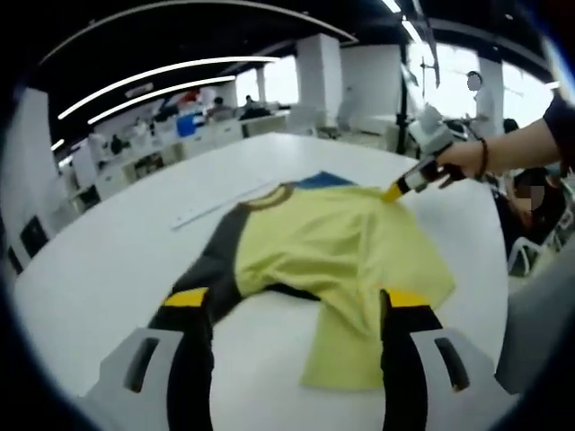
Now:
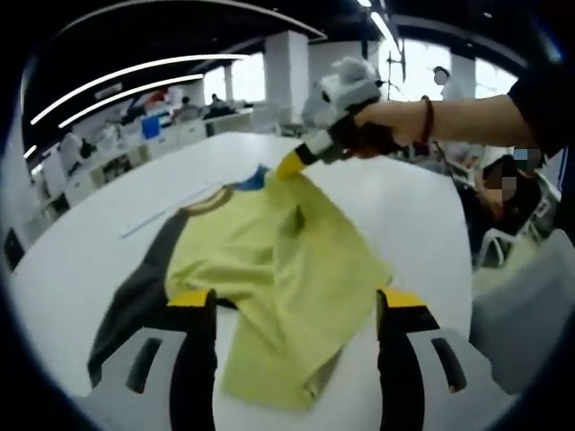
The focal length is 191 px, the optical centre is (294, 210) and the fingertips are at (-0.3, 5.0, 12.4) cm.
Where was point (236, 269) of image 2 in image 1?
[319, 261]
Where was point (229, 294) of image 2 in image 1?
[310, 285]
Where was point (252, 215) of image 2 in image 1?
[319, 211]
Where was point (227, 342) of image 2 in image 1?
[309, 331]
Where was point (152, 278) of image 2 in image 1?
[216, 271]
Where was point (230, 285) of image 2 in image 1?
[312, 277]
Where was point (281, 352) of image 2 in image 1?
[366, 337]
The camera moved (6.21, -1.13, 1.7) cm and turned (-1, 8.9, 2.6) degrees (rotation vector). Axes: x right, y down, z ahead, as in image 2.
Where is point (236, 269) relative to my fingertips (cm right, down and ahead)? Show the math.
In image 1: (319, 261)
Lens distortion: too large to triangulate
Depth ≈ 19.7 cm
Right of the camera ≈ -6.4 cm
Down from the camera ≈ 6.5 cm
Offset = (right, down, depth) - fingertips = (-6.4, 6.5, 19.7) - (-0.3, 5.0, 12.4) = (-6.1, 1.5, 7.3) cm
Between the fingers? no
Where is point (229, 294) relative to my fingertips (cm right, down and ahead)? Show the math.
In image 1: (310, 285)
Lens distortion: too large to triangulate
Depth ≈ 18.0 cm
Right of the camera ≈ -6.9 cm
Down from the camera ≈ 8.8 cm
Offset = (right, down, depth) - fingertips = (-6.9, 8.8, 18.0) - (-0.3, 5.0, 12.4) = (-6.6, 3.8, 5.6) cm
Between the fingers? no
